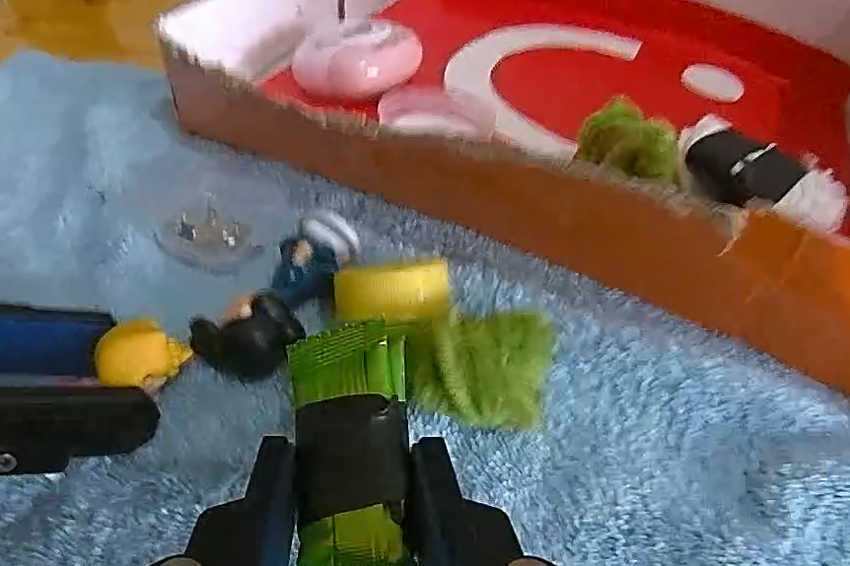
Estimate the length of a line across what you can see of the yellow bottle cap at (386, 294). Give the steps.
Physical span ~ 2.8 cm
Edge pixels: (334, 299), (451, 288)
Apparent span = sqrt((451 - 334)**2 + (299 - 288)**2) = 118 px
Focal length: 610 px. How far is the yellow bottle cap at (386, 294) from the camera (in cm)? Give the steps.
Distance = focal length * physical span / apparent span = 610 * 2.8 / 118 = 14.5 cm
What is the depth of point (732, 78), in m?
0.237
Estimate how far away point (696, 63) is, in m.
0.246
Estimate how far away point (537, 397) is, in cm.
13.3
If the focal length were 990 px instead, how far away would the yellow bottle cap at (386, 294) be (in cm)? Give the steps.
Distance = focal length * physical span / apparent span = 990 * 2.8 / 118 = 23.5 cm
